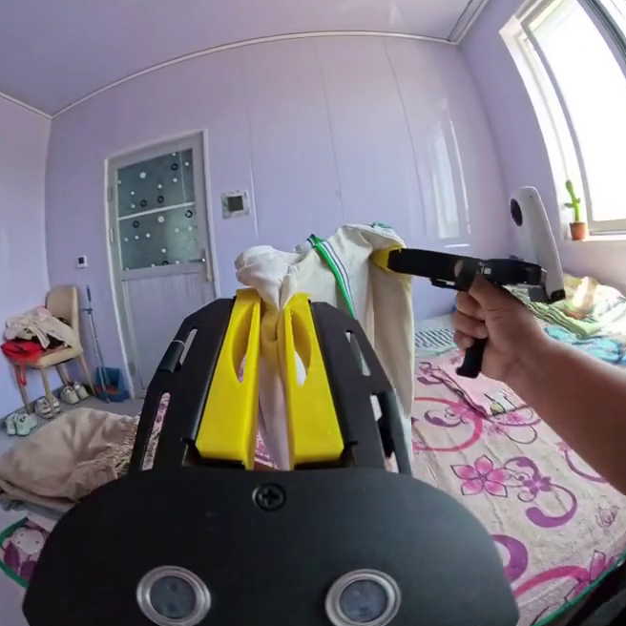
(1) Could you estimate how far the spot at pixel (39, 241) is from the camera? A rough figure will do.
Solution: 154 cm
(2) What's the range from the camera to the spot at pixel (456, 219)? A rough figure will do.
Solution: 163 cm
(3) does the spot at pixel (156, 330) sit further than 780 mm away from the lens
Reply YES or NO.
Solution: YES
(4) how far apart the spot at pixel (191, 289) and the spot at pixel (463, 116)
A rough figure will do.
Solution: 238 cm
